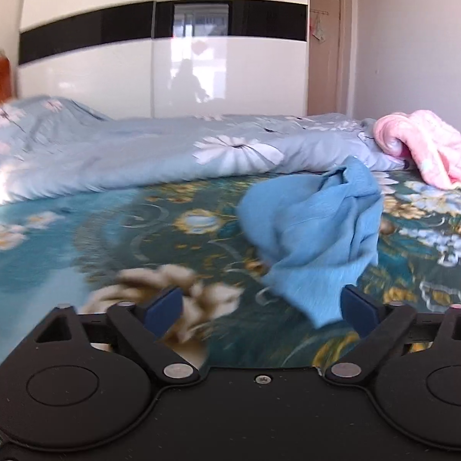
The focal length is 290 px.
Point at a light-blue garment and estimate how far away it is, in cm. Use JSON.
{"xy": [314, 228], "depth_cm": 26.4}
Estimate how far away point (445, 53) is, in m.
1.627
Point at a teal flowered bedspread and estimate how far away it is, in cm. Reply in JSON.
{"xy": [448, 247], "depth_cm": 34.5}
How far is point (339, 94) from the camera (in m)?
3.285
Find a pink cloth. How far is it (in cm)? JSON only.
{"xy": [448, 162], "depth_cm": 58.1}
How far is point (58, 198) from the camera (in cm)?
50.6
